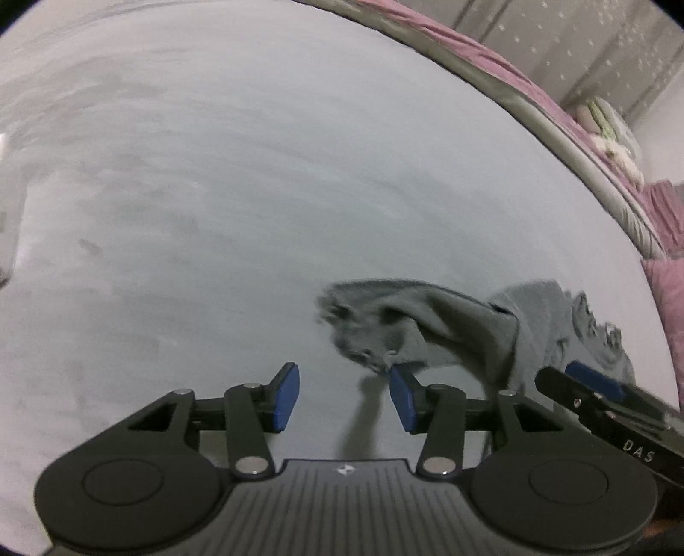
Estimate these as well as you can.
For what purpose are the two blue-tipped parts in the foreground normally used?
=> They are normally used to grasp and hold objects.
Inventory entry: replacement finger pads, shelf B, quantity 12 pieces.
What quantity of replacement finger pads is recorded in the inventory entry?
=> 12 pieces
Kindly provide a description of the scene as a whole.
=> A rumpled piece of grey fabric with ruffled edges lies on a broad, pale surface. A black gripper occupies the foreground, and part of another black device is visible at the right. Pink fabric and a light patterned hanging cloth appear in the background.
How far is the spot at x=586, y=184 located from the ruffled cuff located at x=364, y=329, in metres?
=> 0.920m
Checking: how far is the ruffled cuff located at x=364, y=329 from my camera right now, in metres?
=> 0.188m
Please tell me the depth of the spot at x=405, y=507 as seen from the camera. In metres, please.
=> 0.049m
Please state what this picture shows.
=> The picture shows a crumpled grey cloth item on a pale surface, with a black gripper in the foreground.
